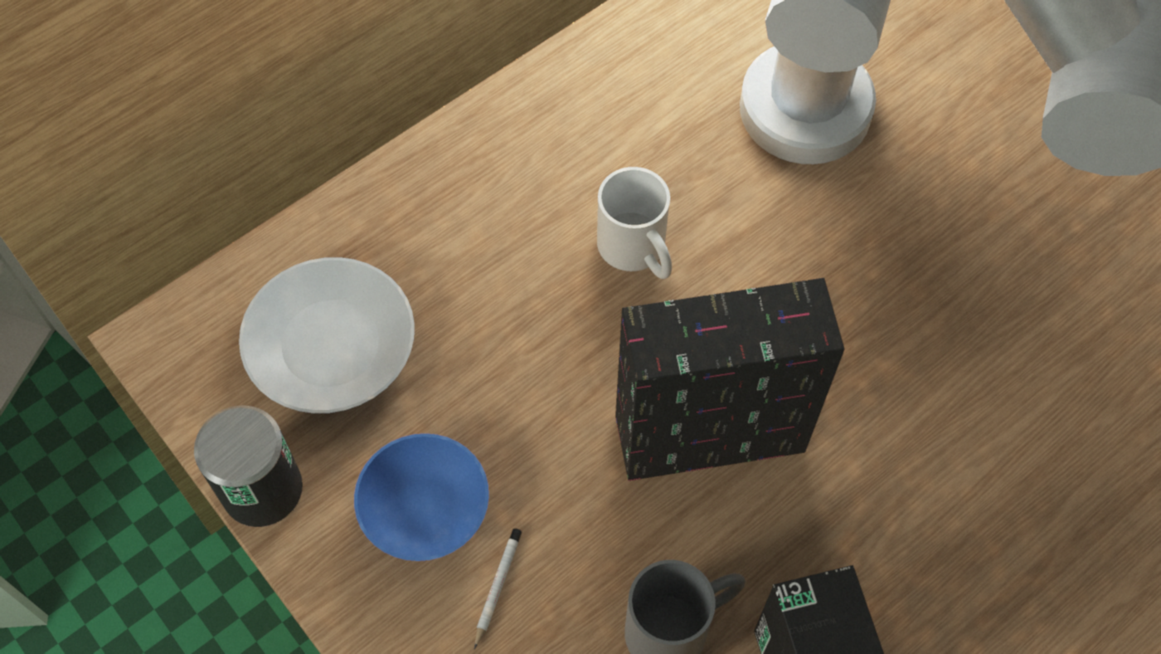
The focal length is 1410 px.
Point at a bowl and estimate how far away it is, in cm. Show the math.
Position in the image: (421, 497)
Endpoints: (374, 544), (468, 450)
Size in the image = sqrt((468 - 374)^2 + (544 - 450)^2) = 133 px
Physical size ≈ 11.8 cm
Depth = focal length * physical size / size in the image = 1410 * 11.8 / 133 = 125.1 cm
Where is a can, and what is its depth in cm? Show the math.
Position in the image: (249, 466)
Endpoints: (210, 485), (288, 447)
Size in the image = sqrt((288 - 210)^2 + (485 - 447)^2) = 87 px
Physical size ≈ 7.1 cm
Depth = focal length * physical size / size in the image = 1410 * 7.1 / 87 = 115.1 cm
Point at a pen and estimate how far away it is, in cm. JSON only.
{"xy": [497, 584], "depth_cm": 123.7}
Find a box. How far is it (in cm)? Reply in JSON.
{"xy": [724, 377], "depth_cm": 112.0}
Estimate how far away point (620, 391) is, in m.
1.24
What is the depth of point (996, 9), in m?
1.54
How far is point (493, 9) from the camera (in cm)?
164.3
